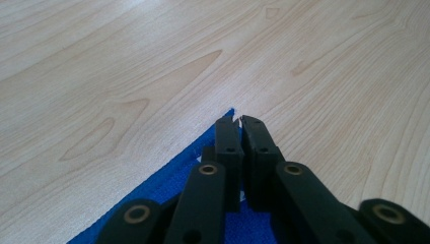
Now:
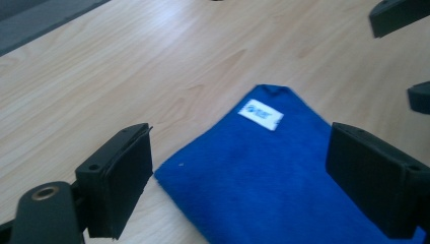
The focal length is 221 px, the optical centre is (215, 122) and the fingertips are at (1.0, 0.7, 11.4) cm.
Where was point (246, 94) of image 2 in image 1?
[213, 123]
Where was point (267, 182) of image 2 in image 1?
out of view
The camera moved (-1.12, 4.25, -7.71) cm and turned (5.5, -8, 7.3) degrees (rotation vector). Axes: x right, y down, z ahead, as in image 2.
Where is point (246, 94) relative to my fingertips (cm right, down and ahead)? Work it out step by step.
In image 1: (213, 123)
Lens distortion: small
Corrected for the turn = (213, 123) rotated by (-5.5, 8, -7.3) degrees = (246, 143)
Parallax in y = 143 − 94 = 49 px
Pixels from centre = 143 − 122 = 21 px
Depth = (focal length × move down − pixels from centre × move ahead) ÷ parallax = (221 × 4.25 − 21 × (-7.71)) ÷ 49 = (939.25 − (-161.91)) ÷ 49 = 1101.16 ÷ 49 = 22.5 cm
Right of the camera = (x − centre x) × depth ÷ focal length = (246 − 215) × 22.5 ÷ 221 = 3.2 cm
Down from the camera = (y − centre y) × depth ÷ focal length = (94 − 122) × 22.5 ÷ 221 = -2.9 cm
From the fingertips = (right, down, depth) − fingertips = (3.2, -2.9, 22.5) − (1.0, 0.7, 11.4) = (2.2, -3.6, 11.1) cm
Between the fingers? no
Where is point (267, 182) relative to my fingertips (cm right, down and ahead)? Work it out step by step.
In image 1: out of view, so can't triangulate
Estimated depth ≈ 18.4 cm
Right of the camera = (x − centre x) × depth ÷ focal length = (267 − 215) × 18.4 ÷ 221 = 4.3 cm
Down from the camera = (y − centre y) × depth ÷ focal length = (182 − 122) × 18.4 ÷ 221 = 5.0 cm
From the fingertips = (right, down, depth) − fingertips = (4.3, 5.0, 18.4) − (1.0, 0.7, 11.4) = (3.3, 4.3, 7.0) cm
Between the fingers? no
